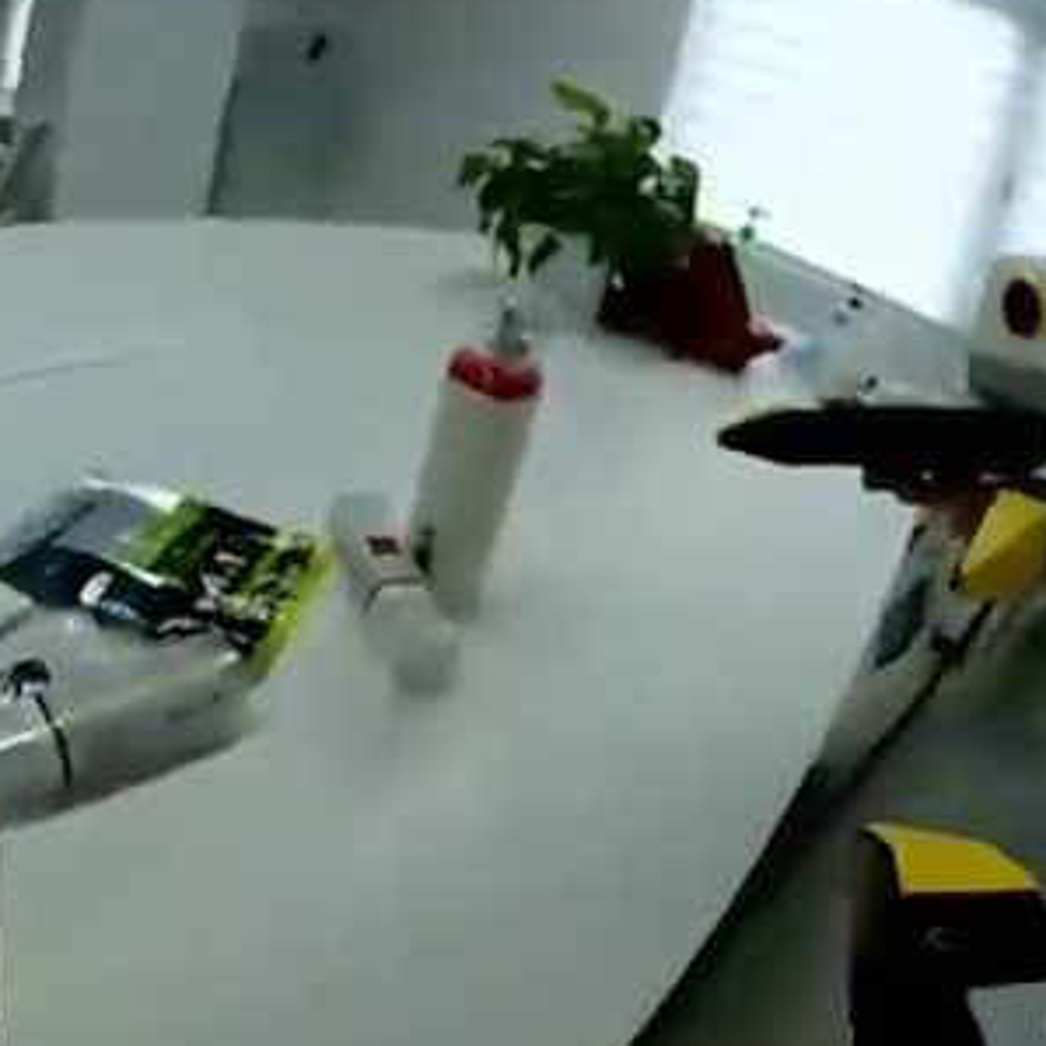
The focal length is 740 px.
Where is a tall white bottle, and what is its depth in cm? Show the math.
Location: (491, 386)
Endpoints: (429, 449), (521, 472)
Size in the image = √((521 − 429)² + (472 − 449)²) = 95 px
Real size ≈ 4.5 cm
Distance = focal length × real size ÷ size in the image = 740 × 4.5 ÷ 95 = 35.1 cm
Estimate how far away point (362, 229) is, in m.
1.44
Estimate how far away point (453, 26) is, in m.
2.66
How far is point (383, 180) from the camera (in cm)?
309.2
